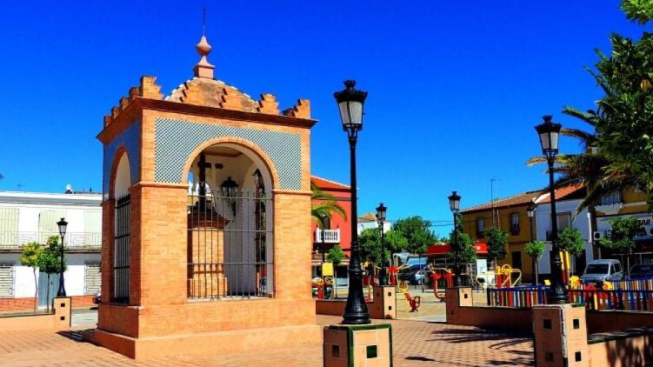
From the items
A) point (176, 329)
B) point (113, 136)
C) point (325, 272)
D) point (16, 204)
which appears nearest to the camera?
point (176, 329)

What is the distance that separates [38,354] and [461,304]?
10628 mm

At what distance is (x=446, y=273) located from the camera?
3072 cm

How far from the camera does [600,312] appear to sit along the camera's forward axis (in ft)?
40.7

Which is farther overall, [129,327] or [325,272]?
[325,272]

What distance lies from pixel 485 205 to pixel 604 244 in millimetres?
15238

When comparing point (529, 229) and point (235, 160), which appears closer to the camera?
point (235, 160)

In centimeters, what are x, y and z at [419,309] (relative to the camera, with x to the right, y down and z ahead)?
(388, 524, 2402)

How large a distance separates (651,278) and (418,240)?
38.5 m

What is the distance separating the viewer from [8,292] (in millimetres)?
34287

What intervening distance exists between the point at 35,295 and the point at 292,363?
97.0 feet

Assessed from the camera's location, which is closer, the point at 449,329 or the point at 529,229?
the point at 449,329

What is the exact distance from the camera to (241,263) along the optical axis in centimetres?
1269

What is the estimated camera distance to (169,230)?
39.8ft

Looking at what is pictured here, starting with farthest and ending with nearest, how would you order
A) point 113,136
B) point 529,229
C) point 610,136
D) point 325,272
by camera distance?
point 529,229 > point 325,272 > point 113,136 > point 610,136

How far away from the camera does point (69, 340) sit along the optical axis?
15722 mm

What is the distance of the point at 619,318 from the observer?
39.4ft

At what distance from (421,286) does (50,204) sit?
27.1 m

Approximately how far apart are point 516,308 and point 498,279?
50.1 ft

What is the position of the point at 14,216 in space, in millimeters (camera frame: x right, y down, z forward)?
(-18386, 1962, 35976)

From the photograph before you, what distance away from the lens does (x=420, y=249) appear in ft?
181

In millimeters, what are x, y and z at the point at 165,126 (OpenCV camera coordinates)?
(-3326, -1175, 12498)

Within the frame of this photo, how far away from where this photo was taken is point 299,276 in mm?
13439
